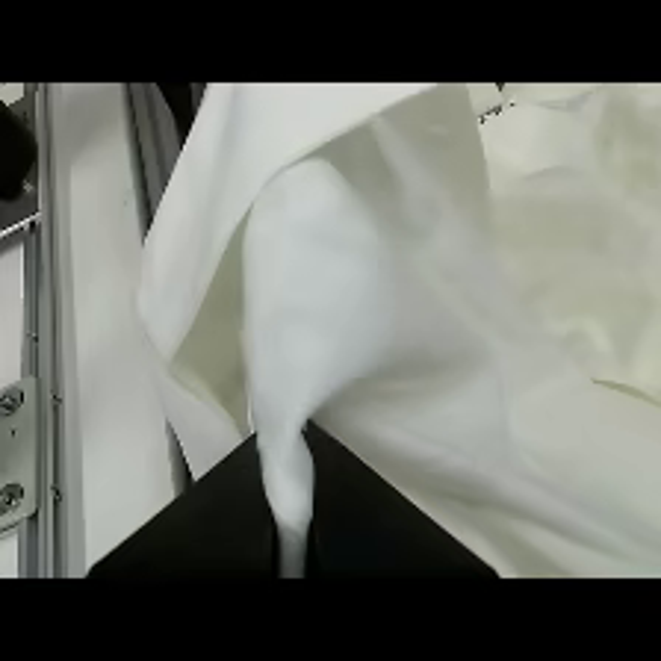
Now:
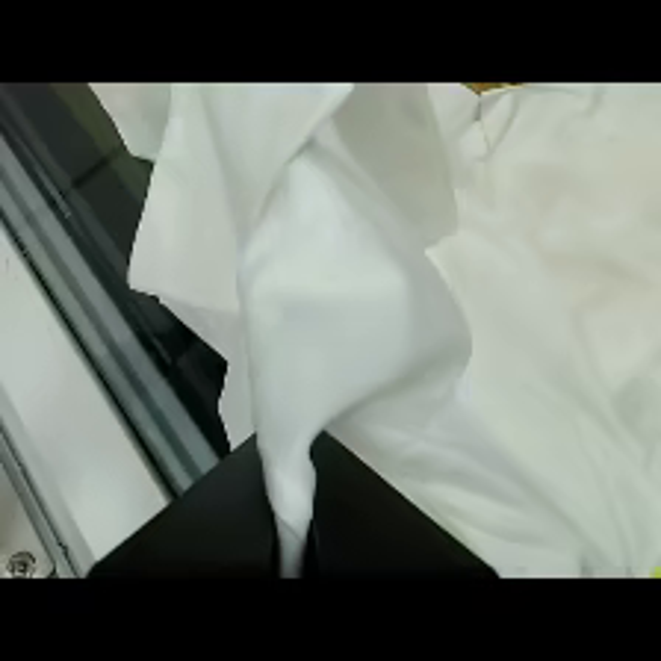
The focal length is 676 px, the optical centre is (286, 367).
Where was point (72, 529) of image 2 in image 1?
[70, 472]
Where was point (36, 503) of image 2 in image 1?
[49, 436]
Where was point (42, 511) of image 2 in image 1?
[51, 447]
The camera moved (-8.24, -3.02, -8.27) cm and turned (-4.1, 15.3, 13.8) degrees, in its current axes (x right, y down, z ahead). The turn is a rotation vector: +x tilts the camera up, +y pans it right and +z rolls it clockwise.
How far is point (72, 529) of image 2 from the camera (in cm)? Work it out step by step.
Match in image 1: (70, 472)
Lens distortion: small
Without the rotation = (70, 472) rotated by (4.1, -15.3, -13.8) degrees = (-116, 511)
Shift in x = -116 - 72 = -188 px
Pixels from centre = -116 - 286 = -402 px
Depth = (focal length · move right - pixels from centre · move ahead) / shift = (676 · (-8.24) - (-402) · (-8.27)) / (-188) = (-5570.24 - 3324.54) / (-188) = -8894.78 / (-188) = 47.3 cm
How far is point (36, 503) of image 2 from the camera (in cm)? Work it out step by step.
Match in image 1: (49, 436)
Lens distortion: small
Without the rotation = (49, 436) rotated by (4.1, -15.3, -13.8) degrees = (-153, 479)
Shift in x = -153 - 36 = -189 px
Pixels from centre = -153 - 286 = -439 px
Depth = (focal length · move right - pixels from centre · move ahead) / shift = (676 · (-8.24) - (-439) · (-8.27)) / (-189) = (-5570.24 - 3630.53) / (-189) = -9200.77 / (-189) = 48.7 cm
